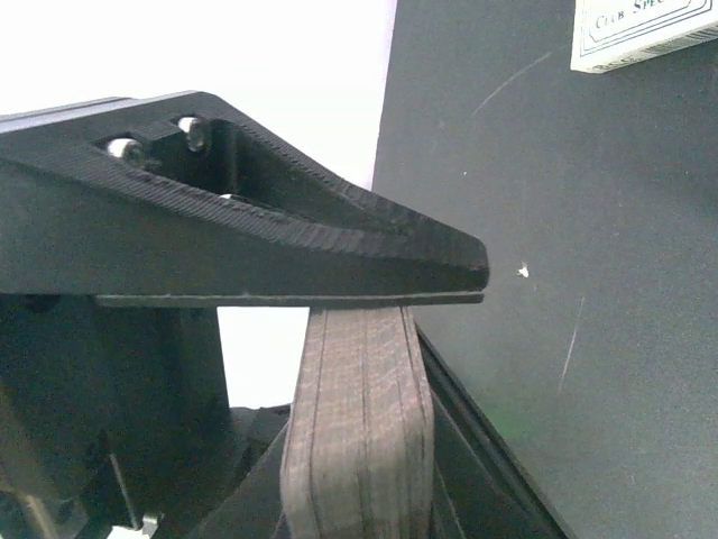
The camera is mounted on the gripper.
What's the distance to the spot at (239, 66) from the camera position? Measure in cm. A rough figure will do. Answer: Roughly 45 cm from the viewpoint.
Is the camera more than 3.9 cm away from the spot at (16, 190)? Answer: yes
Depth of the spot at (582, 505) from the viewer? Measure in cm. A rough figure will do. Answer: Roughly 23 cm from the viewpoint.
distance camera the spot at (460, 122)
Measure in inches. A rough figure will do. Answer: The camera is 12 in from the spot at (460, 122).
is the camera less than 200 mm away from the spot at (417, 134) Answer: no
